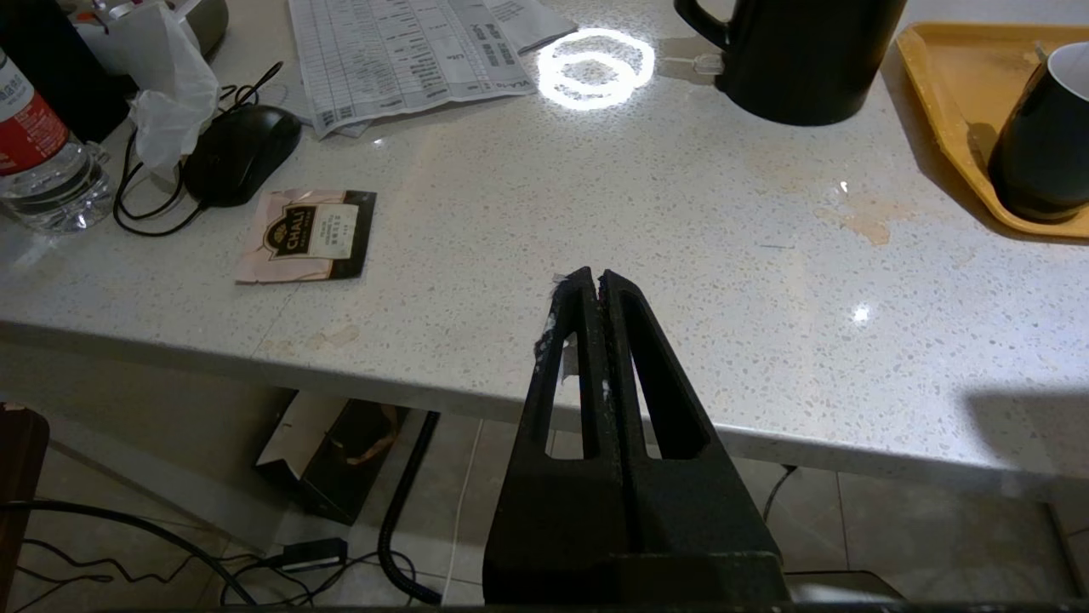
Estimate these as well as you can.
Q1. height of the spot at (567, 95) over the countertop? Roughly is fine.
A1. It's 0 centimeters up.

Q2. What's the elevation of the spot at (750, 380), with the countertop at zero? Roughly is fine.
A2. Its height is 0 centimeters.

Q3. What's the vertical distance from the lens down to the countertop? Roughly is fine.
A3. It's 30 centimeters up.

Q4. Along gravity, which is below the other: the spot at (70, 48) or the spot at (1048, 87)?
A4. The spot at (70, 48) is lower.

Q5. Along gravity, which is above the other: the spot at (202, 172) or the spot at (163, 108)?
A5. It's the spot at (163, 108).

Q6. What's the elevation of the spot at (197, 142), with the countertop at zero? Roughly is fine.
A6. Its height is 3 centimeters.

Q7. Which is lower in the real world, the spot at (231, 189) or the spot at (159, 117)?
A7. The spot at (231, 189) is lower.

